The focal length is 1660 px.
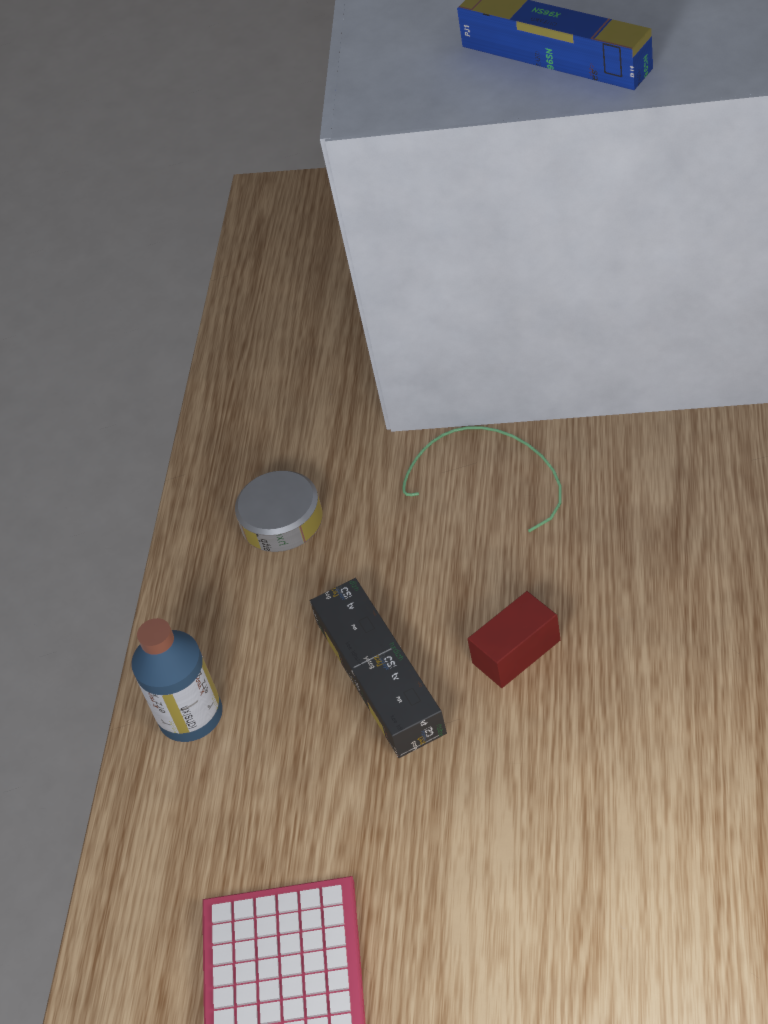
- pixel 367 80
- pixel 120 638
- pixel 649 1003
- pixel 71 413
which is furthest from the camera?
pixel 71 413

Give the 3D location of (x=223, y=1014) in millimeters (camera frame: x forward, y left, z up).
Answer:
(1338, 129, -405)

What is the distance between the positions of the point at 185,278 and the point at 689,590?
184.0cm

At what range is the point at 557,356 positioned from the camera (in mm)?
1654

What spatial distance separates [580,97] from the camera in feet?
4.749

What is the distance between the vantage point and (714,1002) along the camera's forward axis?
129.8cm

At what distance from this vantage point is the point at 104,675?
260.0cm

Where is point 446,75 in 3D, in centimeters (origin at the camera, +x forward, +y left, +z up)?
(150.0, -5.6, 39.4)

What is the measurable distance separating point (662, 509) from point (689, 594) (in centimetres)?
10.7

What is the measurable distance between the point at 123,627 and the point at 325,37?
159.8 centimetres

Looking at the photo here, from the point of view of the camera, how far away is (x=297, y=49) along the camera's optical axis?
362.8 centimetres

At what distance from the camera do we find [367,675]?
1.504 metres

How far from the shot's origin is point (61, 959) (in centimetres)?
141.2

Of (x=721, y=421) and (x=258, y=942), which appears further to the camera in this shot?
(x=721, y=421)

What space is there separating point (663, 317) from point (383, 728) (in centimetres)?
48.4

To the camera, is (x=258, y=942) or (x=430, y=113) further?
(x=430, y=113)

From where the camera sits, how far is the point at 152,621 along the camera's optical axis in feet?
4.808

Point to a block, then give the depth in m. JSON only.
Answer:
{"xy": [514, 639], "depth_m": 1.500}
